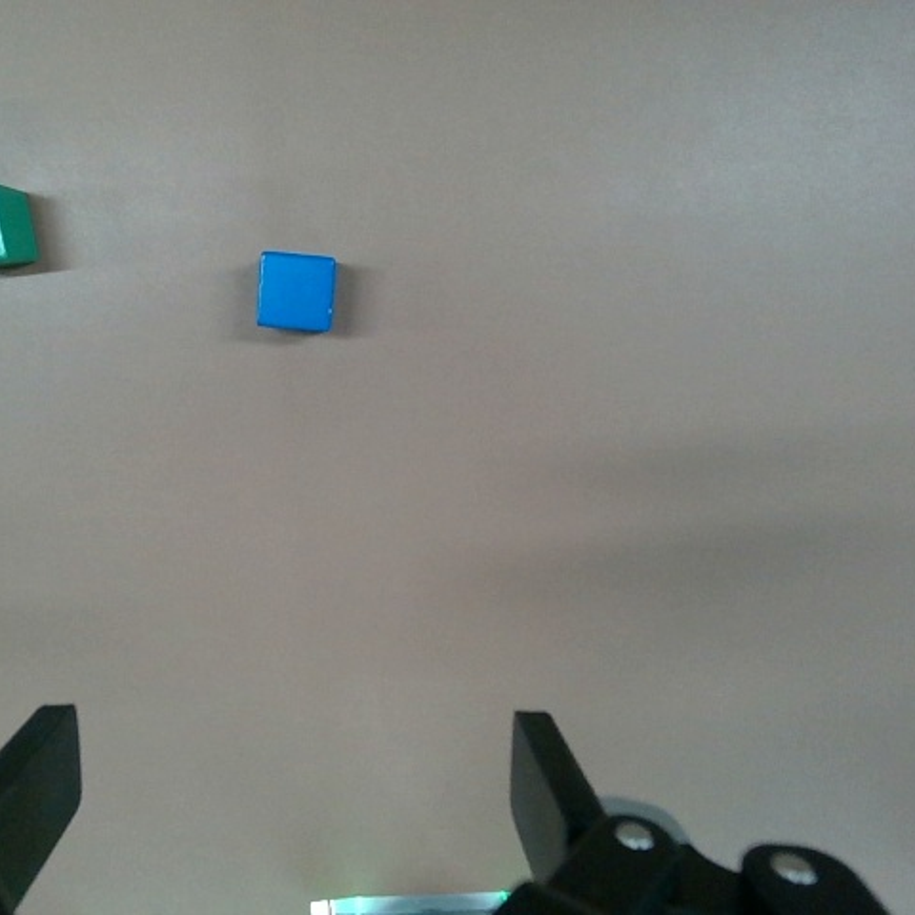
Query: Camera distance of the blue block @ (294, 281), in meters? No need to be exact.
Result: In camera coordinates, the blue block @ (294, 281) has a depth of 0.49 meters.
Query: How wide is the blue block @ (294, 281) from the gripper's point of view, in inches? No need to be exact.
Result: In reality, the blue block @ (294, 281) is 2 inches wide.
